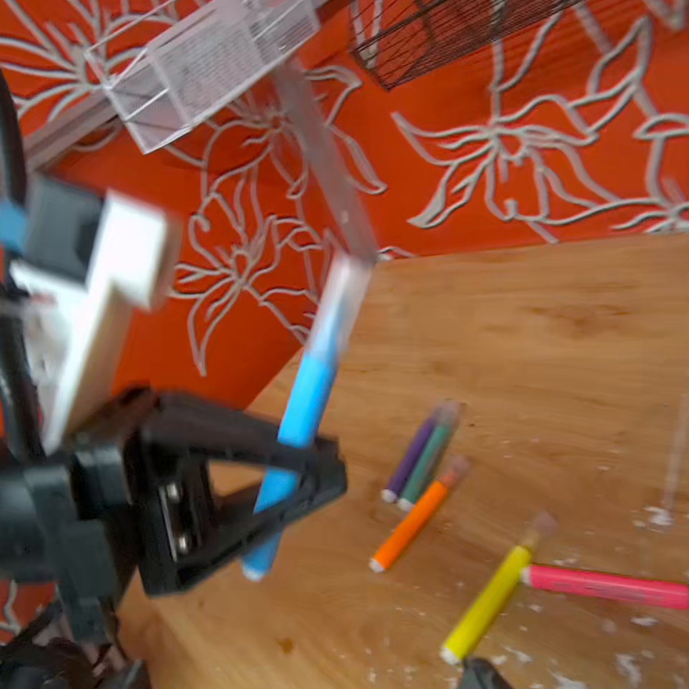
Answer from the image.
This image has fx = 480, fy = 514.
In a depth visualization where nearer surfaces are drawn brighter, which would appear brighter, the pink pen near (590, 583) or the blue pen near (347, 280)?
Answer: The blue pen.
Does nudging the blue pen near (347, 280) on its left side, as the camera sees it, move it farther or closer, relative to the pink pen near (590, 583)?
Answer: Closer.
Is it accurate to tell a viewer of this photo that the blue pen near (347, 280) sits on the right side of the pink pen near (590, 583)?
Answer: No.
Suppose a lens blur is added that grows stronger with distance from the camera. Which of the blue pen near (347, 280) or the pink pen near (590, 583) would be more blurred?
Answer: The pink pen.
